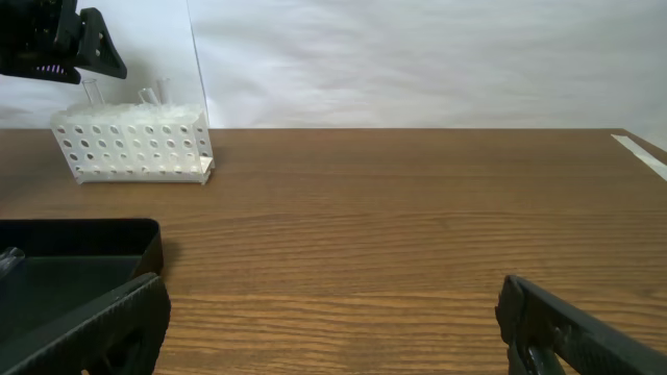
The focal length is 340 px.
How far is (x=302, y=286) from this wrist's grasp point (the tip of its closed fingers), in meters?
0.229

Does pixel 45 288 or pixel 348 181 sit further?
pixel 348 181

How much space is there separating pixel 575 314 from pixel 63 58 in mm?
456

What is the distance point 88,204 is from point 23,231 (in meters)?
0.096

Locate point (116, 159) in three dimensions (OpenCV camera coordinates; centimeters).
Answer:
(-29.0, -4.2, 45.6)

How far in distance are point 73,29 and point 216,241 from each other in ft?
0.861

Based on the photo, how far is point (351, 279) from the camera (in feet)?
1.075

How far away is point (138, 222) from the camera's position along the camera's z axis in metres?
0.330

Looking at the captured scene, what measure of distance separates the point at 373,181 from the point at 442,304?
21.2 cm

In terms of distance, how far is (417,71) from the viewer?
575 mm

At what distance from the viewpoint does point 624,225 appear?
399 mm

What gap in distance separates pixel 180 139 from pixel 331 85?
0.272 m

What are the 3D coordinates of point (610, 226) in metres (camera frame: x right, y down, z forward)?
(0.326, 0.042, 0.397)

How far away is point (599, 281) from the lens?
0.327 meters

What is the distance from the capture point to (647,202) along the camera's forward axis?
0.440 metres

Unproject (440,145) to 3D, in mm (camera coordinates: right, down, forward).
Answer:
(182, -77, 574)

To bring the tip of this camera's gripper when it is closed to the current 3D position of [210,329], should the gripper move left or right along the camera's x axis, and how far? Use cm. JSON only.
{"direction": "left", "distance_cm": 10.1}

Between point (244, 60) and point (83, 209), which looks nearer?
point (83, 209)

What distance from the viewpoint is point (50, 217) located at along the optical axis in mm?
406

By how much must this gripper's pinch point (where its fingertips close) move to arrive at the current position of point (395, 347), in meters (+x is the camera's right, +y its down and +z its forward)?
(0.050, 0.093, 0.170)

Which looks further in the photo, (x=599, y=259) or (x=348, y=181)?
(x=348, y=181)

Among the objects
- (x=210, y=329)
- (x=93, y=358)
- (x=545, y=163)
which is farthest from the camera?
(x=545, y=163)

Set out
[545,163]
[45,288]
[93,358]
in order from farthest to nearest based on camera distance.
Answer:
[545,163] > [45,288] > [93,358]

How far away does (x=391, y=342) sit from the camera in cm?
27.2

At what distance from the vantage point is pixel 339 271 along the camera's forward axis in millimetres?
337

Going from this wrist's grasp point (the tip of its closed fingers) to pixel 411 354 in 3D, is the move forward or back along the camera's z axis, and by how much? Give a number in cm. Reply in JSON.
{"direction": "forward", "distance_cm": 16.4}

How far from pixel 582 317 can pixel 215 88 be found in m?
0.614
